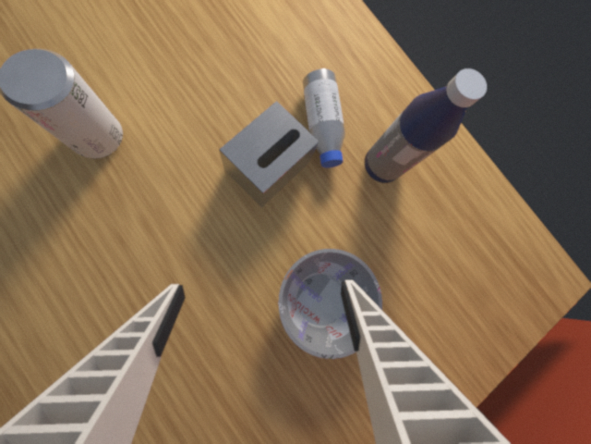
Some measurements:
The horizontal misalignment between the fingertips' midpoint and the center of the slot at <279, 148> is 16 centimeters.
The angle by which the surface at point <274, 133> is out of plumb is 90 degrees.
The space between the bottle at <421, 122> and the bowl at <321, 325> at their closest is 13 centimeters.
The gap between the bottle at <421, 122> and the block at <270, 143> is 8 centimeters.
